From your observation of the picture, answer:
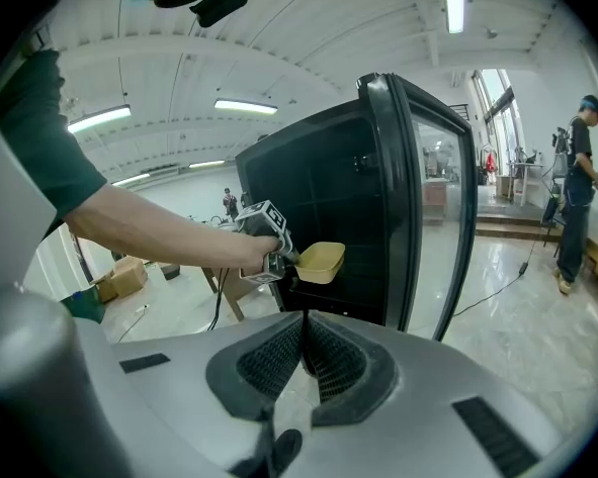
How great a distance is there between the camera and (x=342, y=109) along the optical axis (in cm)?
20.7

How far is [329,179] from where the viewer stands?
0.338 metres

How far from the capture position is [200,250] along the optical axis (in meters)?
0.210

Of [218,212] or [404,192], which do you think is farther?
[218,212]

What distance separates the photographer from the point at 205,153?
3.870 m

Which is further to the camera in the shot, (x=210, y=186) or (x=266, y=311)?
(x=210, y=186)

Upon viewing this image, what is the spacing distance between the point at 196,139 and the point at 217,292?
3.745 m

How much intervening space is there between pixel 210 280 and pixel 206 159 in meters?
4.147

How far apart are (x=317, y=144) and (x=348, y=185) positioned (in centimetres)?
11.4

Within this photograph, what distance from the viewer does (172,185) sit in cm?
411.8

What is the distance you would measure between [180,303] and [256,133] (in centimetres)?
423.0

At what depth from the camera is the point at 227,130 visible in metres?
3.132

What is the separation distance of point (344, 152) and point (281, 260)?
10.21 inches

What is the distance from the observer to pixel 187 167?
416.8 cm

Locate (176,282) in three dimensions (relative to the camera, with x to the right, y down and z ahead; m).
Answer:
(-2.195, 0.779, 2.297)

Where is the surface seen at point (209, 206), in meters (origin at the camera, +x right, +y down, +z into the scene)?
(-3.142, -1.132, 4.946)

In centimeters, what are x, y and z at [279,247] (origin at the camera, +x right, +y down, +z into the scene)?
(-4.0, 1.7, 31.3)

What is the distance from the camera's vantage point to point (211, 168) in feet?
15.511

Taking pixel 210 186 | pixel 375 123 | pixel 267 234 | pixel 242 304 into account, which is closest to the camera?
pixel 375 123

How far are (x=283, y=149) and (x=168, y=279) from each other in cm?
343.6

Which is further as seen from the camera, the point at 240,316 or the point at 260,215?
the point at 240,316

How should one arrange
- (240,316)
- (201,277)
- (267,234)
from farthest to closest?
(201,277) → (240,316) → (267,234)

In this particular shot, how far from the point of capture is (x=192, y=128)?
7.606 ft
